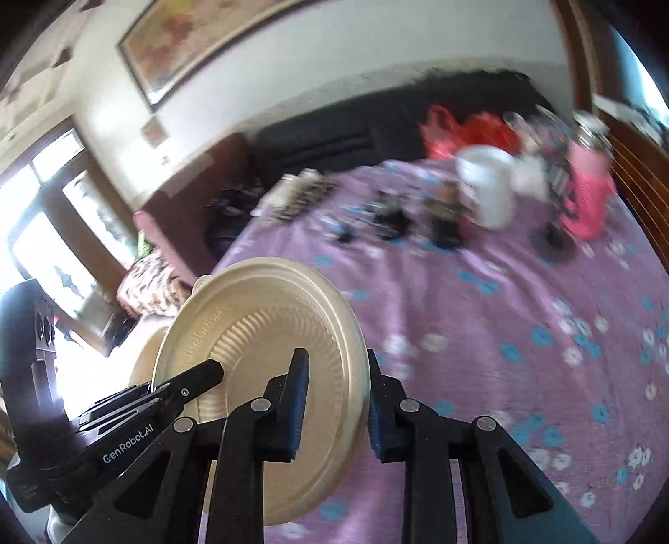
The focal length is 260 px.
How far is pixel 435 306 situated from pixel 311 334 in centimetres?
19.2

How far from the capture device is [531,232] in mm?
294

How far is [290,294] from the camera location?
15.0 centimetres

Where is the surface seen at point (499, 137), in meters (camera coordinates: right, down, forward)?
(0.705, -0.631, 0.762)

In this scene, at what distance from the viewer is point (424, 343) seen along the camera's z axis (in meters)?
0.264

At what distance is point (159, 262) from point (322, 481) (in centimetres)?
230.9

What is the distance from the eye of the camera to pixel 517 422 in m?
0.169

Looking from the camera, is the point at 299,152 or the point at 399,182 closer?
the point at 399,182

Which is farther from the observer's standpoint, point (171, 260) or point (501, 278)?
point (171, 260)

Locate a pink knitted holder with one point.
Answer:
(588,197)

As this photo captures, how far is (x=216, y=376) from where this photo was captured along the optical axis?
159 millimetres

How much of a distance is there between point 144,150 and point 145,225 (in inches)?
62.29

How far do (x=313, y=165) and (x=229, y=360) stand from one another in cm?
145.3

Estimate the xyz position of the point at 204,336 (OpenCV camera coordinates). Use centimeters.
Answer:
(-9.2, 3.4, 16.9)

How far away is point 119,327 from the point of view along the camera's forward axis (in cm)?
215.1

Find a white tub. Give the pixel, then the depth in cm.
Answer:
[487,191], 29.1 cm

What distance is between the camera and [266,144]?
142.2cm

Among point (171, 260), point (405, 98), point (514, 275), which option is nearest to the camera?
point (514, 275)

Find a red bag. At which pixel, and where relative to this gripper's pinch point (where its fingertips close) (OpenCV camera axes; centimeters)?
[464,130], offset (55.1, -68.9, 67.4)

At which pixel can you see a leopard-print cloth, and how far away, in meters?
(301, 197), 0.567 meters

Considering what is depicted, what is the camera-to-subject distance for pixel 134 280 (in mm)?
1895
